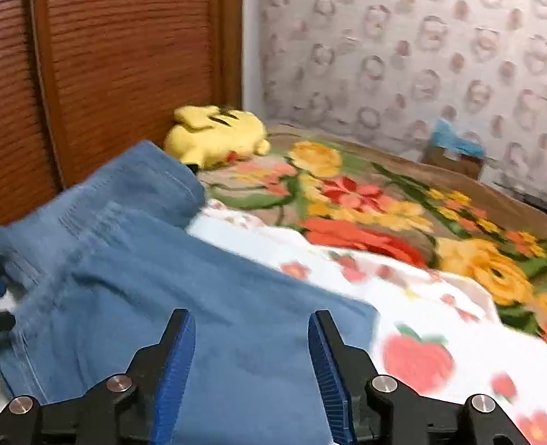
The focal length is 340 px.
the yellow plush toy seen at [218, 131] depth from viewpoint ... 1.03 m
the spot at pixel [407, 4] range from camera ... 1.50 m
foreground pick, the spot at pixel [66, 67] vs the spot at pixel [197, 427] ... the spot at pixel [197, 427]
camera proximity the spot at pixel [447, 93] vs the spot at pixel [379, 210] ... the spot at pixel [379, 210]
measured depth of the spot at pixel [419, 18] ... 1.51 m
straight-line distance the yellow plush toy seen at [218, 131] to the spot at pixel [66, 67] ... 0.50 m
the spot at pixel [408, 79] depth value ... 1.72 m
